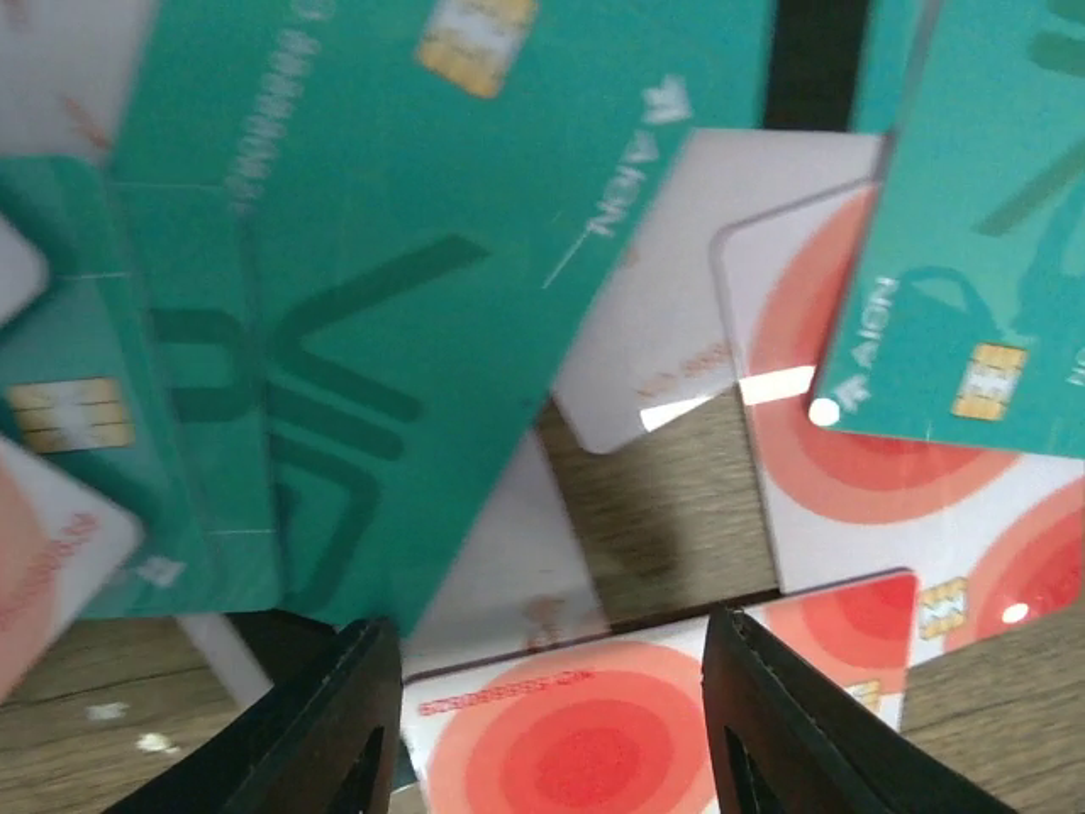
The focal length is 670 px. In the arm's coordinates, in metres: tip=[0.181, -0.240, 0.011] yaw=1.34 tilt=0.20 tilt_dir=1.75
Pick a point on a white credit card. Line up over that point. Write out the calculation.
White credit card: at (650, 356)
Where the gripper would land: (546, 628)
Error right in the picture ≈ 0.015 m
Error up in the picture ≈ 0.042 m
Picture right, in the arm's axes = (cos(yaw), sin(yaw)) = (cos(1.34), sin(1.34)) = (0.229, 0.973)
Picture up, in the arm's axes = (-sin(yaw), cos(yaw)) = (-0.973, 0.229)
Move = error right * picture right + error up * picture up = 0.015 * (0.229, 0.973) + 0.042 * (-0.973, 0.229) = (-0.037, 0.024) m
Goal = tip + move = (0.181, -0.240) + (-0.037, 0.024) = (0.144, -0.216) m
Distance to move = sqrt((-0.037)^2 + 0.024^2) = 0.044 m
Lined up already (within 0.02 m)? 0.044 >= 0.02, so no
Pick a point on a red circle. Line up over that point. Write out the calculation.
Red circle: at (853, 479)
Where the gripper would land: (546, 628)
Error right in the picture ≈ 0.048 m
Error up in the picture ≈ 0.020 m
Picture right, in the arm's axes = (cos(yaw), sin(yaw)) = (cos(1.34), sin(1.34)) = (0.229, 0.973)
Picture up, in the arm's axes = (-sin(yaw), cos(yaw)) = (-0.973, 0.229)
Move = error right * picture right + error up * picture up = 0.048 * (0.229, 0.973) + 0.020 * (-0.973, 0.229) = (-0.008, 0.051) m
Goal = tip + move = (0.181, -0.240) + (-0.008, 0.051) = (0.173, -0.189) m
Distance to move = sqrt((-0.008)^2 + 0.051^2) = 0.052 m
Lined up already (within 0.02 m)? 0.052 >= 0.02, so no
